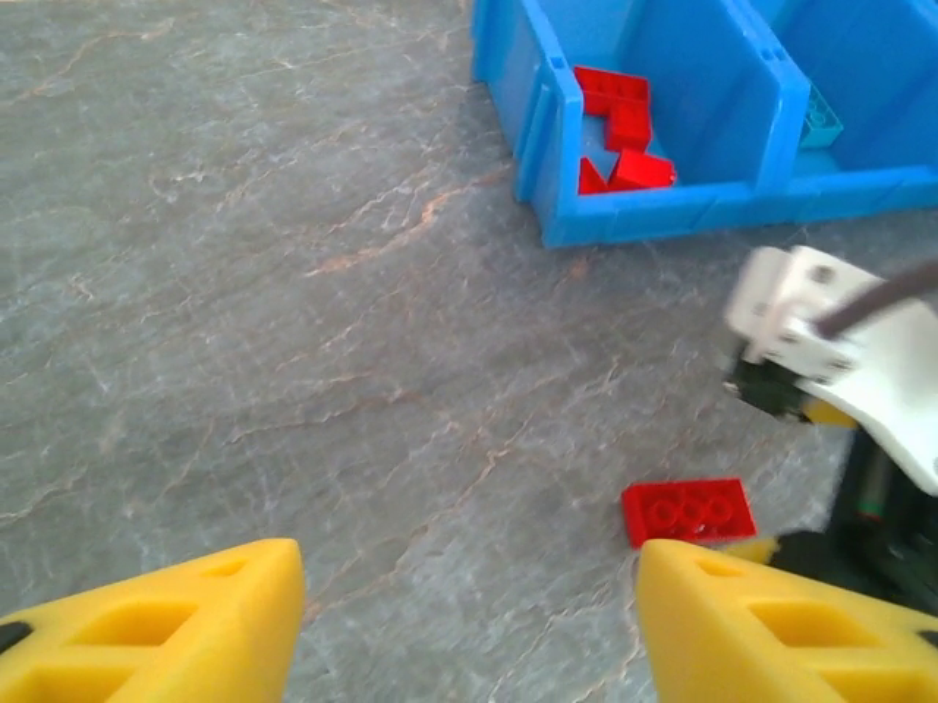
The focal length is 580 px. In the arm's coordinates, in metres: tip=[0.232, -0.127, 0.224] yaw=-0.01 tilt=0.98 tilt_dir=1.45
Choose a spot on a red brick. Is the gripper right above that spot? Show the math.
Red brick: pixel (689, 511)
Where the gripper would land: (403, 642)
Offset right in the image ≈ 0.149 m
Offset up in the image ≈ 0.062 m
Image right, in the arm's axes = (cos(yaw), sin(yaw)) = (cos(-0.01), sin(-0.01)) = (1.000, -0.010)
Image up, in the arm's axes = (-sin(yaw), cos(yaw)) = (0.010, 1.000)
Move = offset right × image right + offset up × image up = 0.149 × (1.000, -0.010) + 0.062 × (0.010, 1.000) = (0.150, 0.061) m
New position = tip + move = (0.232, -0.127) + (0.150, 0.061) = (0.382, -0.066) m
Length of the move = √(0.150² + 0.061²) = 0.162 m
Lined up (within 0.02 m)? 0.162 ≥ 0.02, so no
